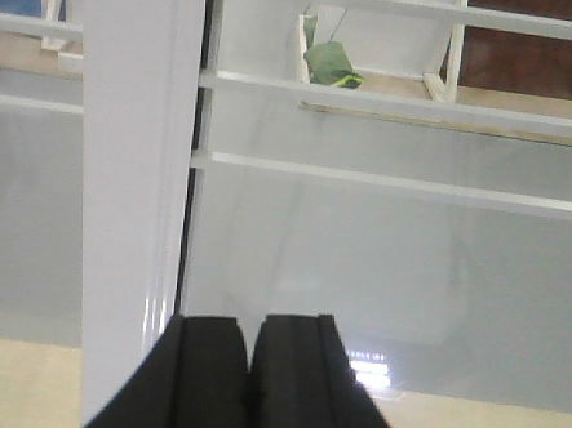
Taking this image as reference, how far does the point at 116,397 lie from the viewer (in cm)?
9.2

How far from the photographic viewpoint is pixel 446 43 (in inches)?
17.05

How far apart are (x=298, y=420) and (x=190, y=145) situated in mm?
388

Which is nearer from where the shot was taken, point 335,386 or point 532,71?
point 335,386

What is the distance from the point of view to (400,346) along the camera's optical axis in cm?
61.0

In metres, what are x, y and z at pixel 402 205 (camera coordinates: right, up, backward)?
(0.091, 0.007, -0.503)

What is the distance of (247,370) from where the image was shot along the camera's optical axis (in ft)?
0.326

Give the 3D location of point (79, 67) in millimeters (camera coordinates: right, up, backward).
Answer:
(-146, 104, -443)

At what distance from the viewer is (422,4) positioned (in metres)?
0.414

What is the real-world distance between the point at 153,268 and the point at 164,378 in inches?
17.46

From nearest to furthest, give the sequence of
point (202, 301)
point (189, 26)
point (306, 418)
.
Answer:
point (306, 418) < point (189, 26) < point (202, 301)

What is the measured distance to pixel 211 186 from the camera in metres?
0.494

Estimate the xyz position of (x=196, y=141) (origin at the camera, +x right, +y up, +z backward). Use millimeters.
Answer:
(-67, 55, -475)

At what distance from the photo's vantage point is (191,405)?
0.090 meters

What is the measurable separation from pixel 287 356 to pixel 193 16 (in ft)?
1.141

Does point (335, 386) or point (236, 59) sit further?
point (236, 59)

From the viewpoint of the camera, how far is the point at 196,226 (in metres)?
0.521

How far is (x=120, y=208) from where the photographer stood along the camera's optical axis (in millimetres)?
491

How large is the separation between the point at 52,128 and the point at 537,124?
13.80 inches

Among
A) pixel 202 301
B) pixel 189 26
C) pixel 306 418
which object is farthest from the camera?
pixel 202 301

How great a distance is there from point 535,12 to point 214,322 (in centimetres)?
41.4

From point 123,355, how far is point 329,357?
1.717 feet
